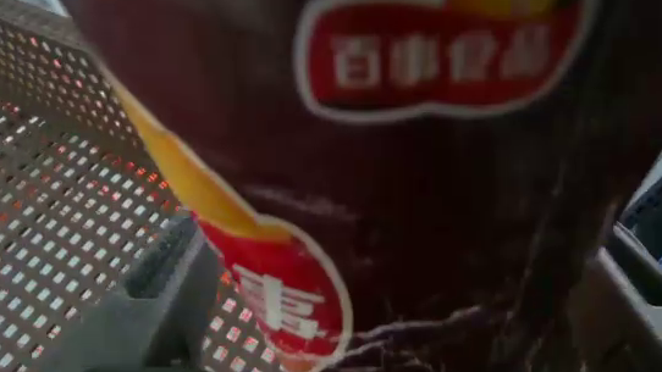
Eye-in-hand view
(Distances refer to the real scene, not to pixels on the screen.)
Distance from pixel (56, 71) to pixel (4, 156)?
8.4 centimetres.
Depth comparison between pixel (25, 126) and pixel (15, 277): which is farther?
Pixel (25, 126).
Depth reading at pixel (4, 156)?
29.2 centimetres.
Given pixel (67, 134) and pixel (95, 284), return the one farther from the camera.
Pixel (67, 134).
